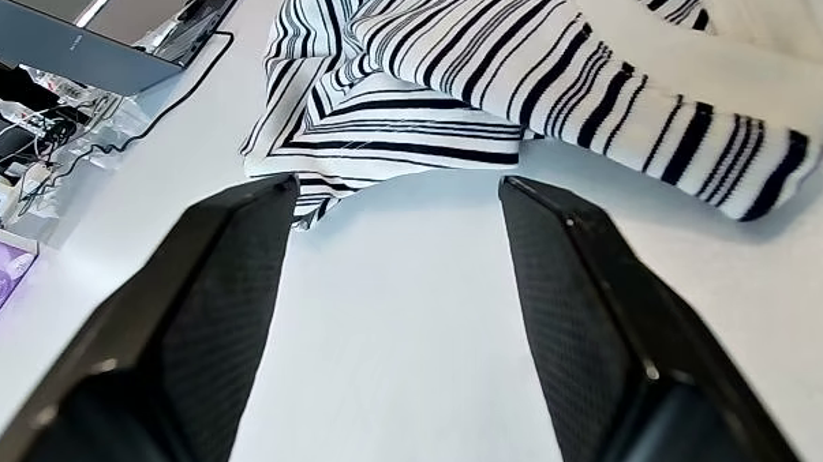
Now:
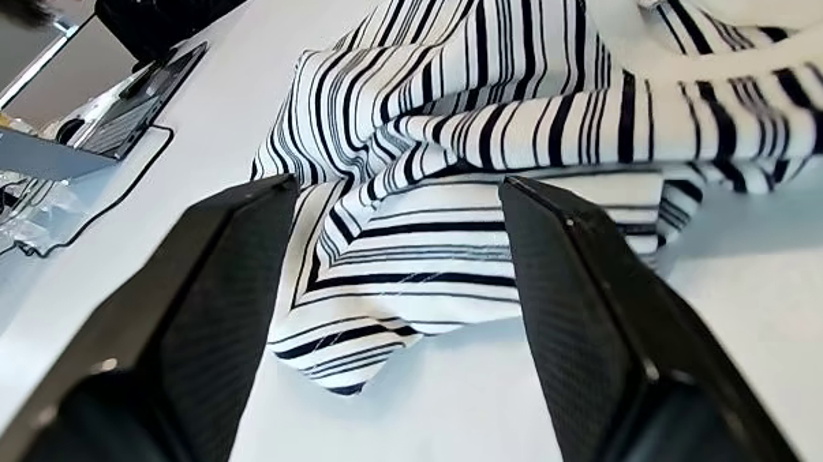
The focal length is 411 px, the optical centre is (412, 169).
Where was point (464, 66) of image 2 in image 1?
moved
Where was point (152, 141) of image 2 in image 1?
[213, 47]
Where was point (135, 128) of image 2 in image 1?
[197, 39]
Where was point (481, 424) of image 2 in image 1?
hidden
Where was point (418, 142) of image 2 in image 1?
moved
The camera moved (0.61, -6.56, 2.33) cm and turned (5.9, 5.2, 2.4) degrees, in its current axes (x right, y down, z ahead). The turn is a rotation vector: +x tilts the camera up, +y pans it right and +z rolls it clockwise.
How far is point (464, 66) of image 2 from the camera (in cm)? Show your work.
In image 1: it moved, so can't triangulate
Depth: about 17.2 cm
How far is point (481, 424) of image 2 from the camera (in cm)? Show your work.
In image 1: hidden, so can't triangulate
Depth: about 13.2 cm
